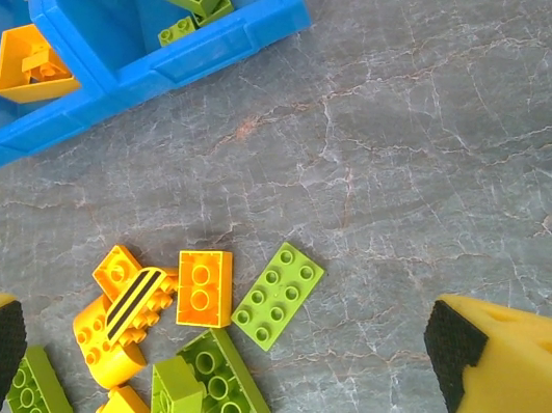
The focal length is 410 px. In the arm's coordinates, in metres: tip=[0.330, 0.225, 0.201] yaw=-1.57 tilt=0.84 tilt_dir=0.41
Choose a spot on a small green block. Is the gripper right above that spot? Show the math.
Small green block: pixel (289, 277)
Spot straight below the gripper: (343, 294)
Error right in the picture: about -0.031 m
Error up in the picture: about 0.010 m
Picture right, in the arm's axes = (cos(yaw), sin(yaw)) = (cos(-1.57), sin(-1.57)) = (0.001, -1.000)
Picture up, in the arm's axes = (-sin(yaw), cos(yaw)) = (1.000, 0.001)
Move = error right * picture right + error up * picture up = -0.031 * (0.001, -1.000) + 0.010 * (1.000, 0.001) = (0.010, 0.031) m
Goal = tip + move = (0.330, 0.225) + (0.010, 0.031) = (0.340, 0.256) m
Distance to move = sqrt(0.010^2 + 0.031^2) = 0.033 m
Lined up (within 0.02 m)? 0.033 >= 0.02, so no
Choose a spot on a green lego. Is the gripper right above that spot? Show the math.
Green lego: pixel (35, 392)
Spot straight below the gripper: (343, 294)
Error right in the picture: about -0.224 m
Error up in the picture: about -0.072 m
Picture right, in the arm's axes = (cos(yaw), sin(yaw)) = (cos(-1.57), sin(-1.57)) = (0.001, -1.000)
Picture up, in the arm's axes = (-sin(yaw), cos(yaw)) = (1.000, 0.001)
Move = error right * picture right + error up * picture up = -0.224 * (0.001, -1.000) + (-0.072) * (1.000, 0.001) = (-0.072, 0.224) m
Goal = tip + move = (0.330, 0.225) + (-0.072, 0.224) = (0.258, 0.449) m
Distance to move = sqrt((-0.072)^2 + 0.224^2) = 0.235 m
Lined up (within 0.02 m)? 0.235 >= 0.02, so no
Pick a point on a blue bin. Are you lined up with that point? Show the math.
Blue bin: pixel (93, 8)
Spot straight below the gripper: (343, 294)
Error right in the picture: about -0.149 m
Error up in the picture: about 0.199 m
Picture right, in the arm's axes = (cos(yaw), sin(yaw)) = (cos(-1.57), sin(-1.57)) = (0.001, -1.000)
Picture up, in the arm's axes = (-sin(yaw), cos(yaw)) = (1.000, 0.001)
Move = error right * picture right + error up * picture up = -0.149 * (0.001, -1.000) + 0.199 * (1.000, 0.001) = (0.199, 0.149) m
Goal = tip + move = (0.330, 0.225) + (0.199, 0.149) = (0.529, 0.374) m
Distance to move = sqrt(0.199^2 + 0.149^2) = 0.249 m
Lined up (within 0.02 m)? 0.249 >= 0.02, so no
